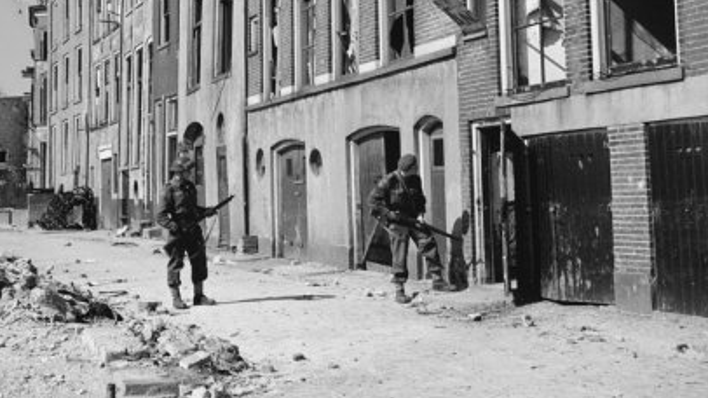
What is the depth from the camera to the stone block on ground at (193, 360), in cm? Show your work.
Opposite edges: (179, 361), (210, 359)
True size parallel to the image plane ~ 26.0 cm
Size in the image = sqrt((210 - 179)**2 + (361 - 359)**2) = 31 px
Focal length ~ 1150 px
Depth = focal length * true size / size in the image = 1150 * 26.0 / 31 = 964.5 cm
